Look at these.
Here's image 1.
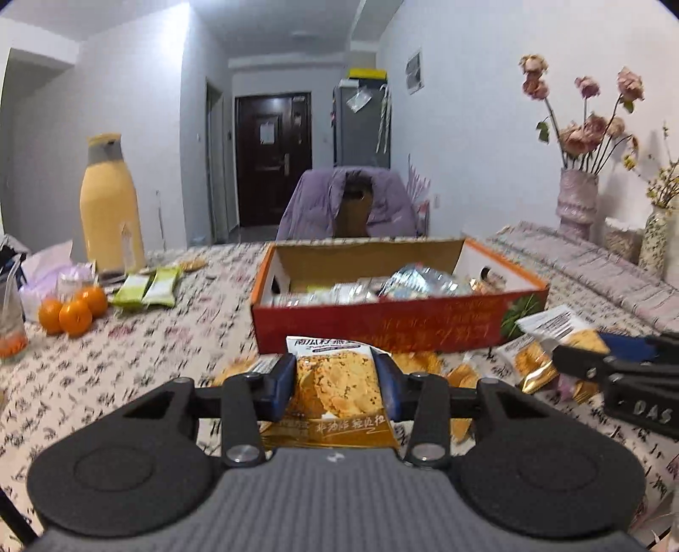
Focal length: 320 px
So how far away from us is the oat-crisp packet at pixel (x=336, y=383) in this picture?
Estimated at 13.1 cm.
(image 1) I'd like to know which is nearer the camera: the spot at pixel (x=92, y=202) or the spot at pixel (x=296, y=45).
The spot at pixel (x=92, y=202) is nearer the lens.
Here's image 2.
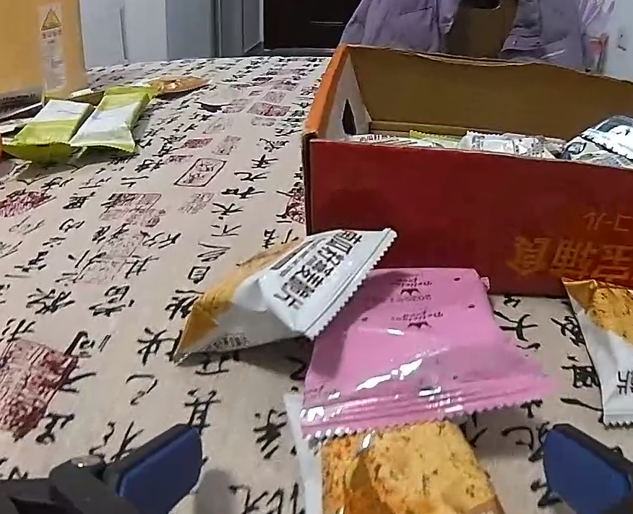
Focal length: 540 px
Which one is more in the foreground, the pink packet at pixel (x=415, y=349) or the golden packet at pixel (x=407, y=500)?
the golden packet
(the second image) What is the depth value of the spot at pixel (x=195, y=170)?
It's about 36.4 cm away.
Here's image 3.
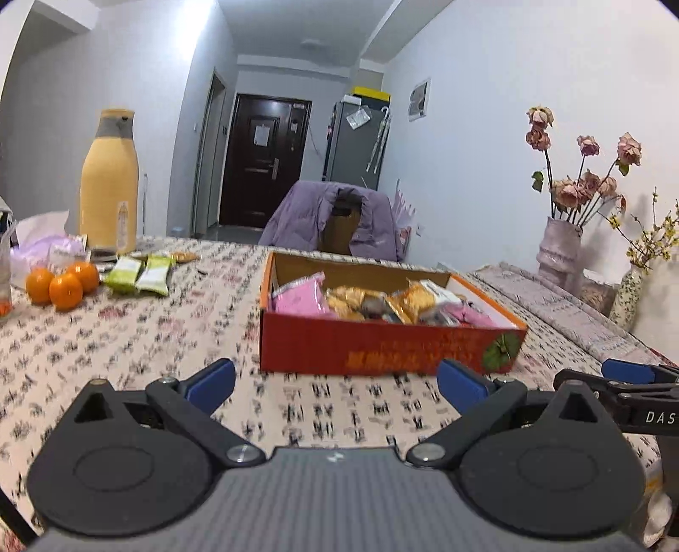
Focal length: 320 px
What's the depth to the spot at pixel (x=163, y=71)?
Roughly 203.5 cm.
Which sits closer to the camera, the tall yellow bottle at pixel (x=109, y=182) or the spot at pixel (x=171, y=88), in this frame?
The tall yellow bottle at pixel (x=109, y=182) is in front.
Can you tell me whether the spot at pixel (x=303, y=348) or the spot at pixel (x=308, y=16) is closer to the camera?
The spot at pixel (x=303, y=348) is nearer the lens.
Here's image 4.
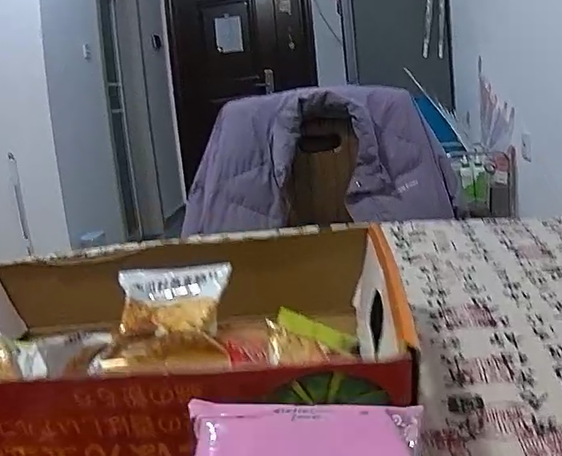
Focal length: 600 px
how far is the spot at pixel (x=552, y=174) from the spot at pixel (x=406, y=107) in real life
approx 64.7 cm
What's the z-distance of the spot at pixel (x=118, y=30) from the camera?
It's about 397.2 cm away.
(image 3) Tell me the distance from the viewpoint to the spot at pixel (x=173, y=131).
Roughly 226.1 cm from the viewpoint.
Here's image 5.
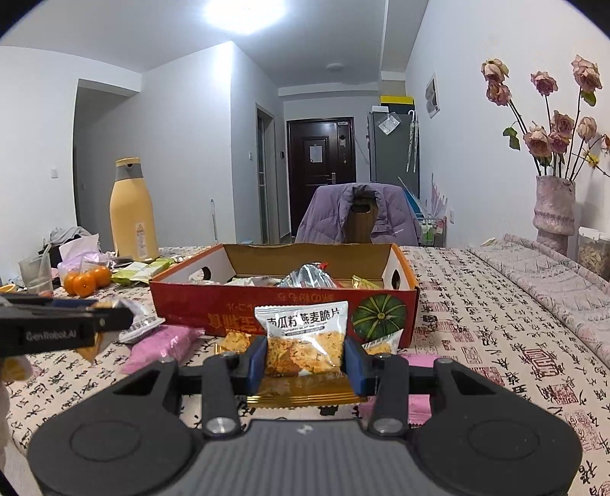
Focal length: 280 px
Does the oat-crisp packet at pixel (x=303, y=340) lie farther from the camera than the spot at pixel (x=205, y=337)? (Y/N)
N
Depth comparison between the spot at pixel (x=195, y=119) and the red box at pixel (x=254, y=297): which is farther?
The spot at pixel (x=195, y=119) is the more distant one.
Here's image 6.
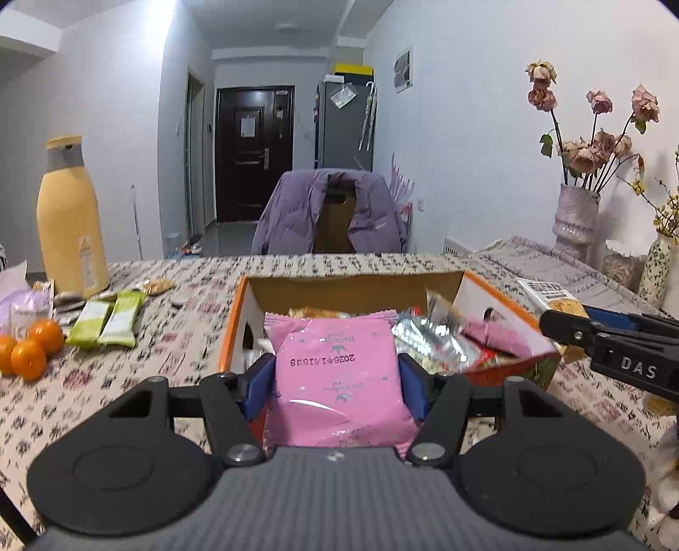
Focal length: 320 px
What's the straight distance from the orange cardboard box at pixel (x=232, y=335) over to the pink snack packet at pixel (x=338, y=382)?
I'd say 16.8 cm.
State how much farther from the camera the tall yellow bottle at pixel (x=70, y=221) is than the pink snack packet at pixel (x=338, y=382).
Around 27.2 cm, I think.
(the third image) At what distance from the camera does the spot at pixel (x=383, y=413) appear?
Somewhere near 27.8 cm.
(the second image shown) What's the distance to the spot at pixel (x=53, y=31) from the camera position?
Maybe 50.7 cm.
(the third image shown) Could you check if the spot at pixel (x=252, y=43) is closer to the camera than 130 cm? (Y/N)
N
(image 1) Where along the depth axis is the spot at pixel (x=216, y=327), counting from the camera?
Somewhere near 38.0 cm.
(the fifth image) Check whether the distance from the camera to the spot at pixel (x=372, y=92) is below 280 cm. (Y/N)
N
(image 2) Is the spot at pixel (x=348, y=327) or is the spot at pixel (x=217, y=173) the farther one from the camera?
I think the spot at pixel (x=217, y=173).
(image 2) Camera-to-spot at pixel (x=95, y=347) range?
Roughly 20.9 cm from the viewpoint.
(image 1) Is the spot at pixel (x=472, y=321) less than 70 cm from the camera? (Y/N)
Y
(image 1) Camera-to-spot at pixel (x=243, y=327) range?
About 38.0 cm.
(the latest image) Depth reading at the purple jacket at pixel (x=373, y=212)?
Looks like 126.0 cm.
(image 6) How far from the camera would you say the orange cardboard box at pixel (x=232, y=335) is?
Roughly 27.1 cm from the viewpoint.
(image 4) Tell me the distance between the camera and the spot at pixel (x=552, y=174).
About 164.4 cm from the camera.
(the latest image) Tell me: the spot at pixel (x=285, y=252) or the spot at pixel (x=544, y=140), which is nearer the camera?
The nearer one is the spot at pixel (x=544, y=140).
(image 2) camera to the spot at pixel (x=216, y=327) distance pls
It's about 19.2 cm away.
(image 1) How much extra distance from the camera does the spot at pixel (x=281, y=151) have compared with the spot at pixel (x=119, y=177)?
Estimated 397.9 cm.
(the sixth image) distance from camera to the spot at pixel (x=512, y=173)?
108.4 cm or so.
